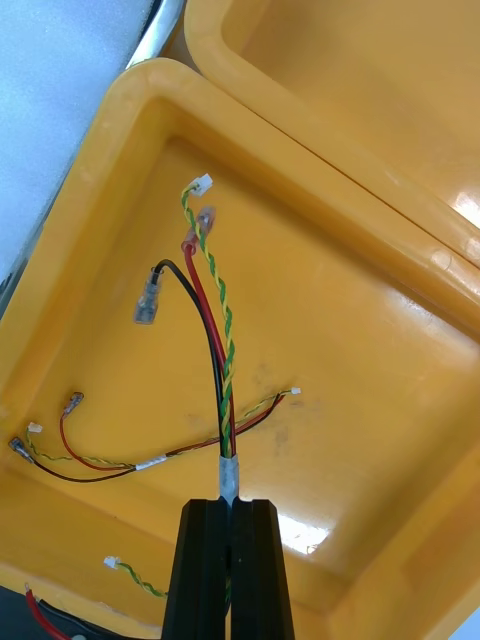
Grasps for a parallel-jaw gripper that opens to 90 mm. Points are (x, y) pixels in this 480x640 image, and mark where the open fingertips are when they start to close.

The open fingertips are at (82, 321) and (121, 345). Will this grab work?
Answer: No

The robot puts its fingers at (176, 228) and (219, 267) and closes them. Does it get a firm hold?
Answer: No

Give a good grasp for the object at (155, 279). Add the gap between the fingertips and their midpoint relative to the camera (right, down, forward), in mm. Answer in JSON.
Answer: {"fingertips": [[133, 284], [172, 312]], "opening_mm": 30, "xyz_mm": [-50, -13, 250]}

